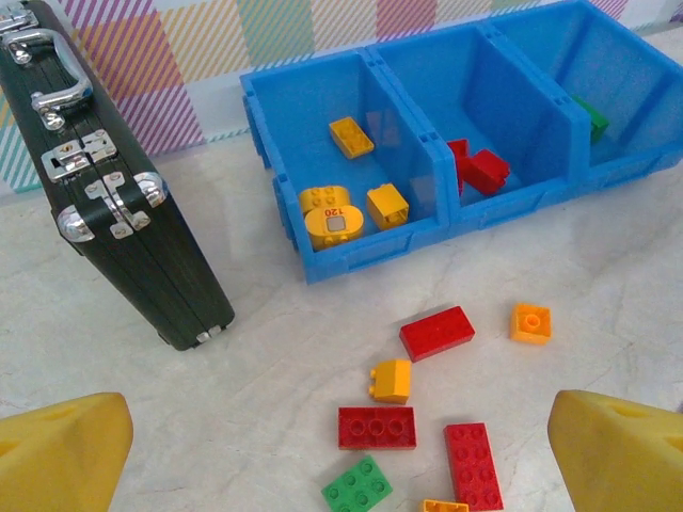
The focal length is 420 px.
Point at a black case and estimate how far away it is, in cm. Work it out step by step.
Position in the image: (114, 210)
Endpoints: (52, 208), (142, 150)
Apparent size = √((142 - 52)² + (208 - 150)²) = 107 px
Actual size ≈ 6.3 cm
Depth = focal length · actual size / apparent size = 420 · 6.3 / 107 = 24.7 cm
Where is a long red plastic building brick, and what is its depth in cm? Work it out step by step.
Position in the image: (473, 472)
Endpoints: (451, 471), (493, 463)
Apparent size = √((493 - 451)² + (471 - 463)²) = 43 px
Actual size ≈ 3.5 cm
Depth = focal length · actual size / apparent size = 420 · 3.5 / 43 = 34.2 cm
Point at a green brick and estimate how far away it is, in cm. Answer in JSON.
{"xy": [361, 488], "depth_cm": 32.6}
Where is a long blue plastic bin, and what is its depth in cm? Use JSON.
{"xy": [492, 82], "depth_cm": 51.0}
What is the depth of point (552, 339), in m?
0.405
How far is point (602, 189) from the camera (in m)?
0.486
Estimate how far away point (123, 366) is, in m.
0.407
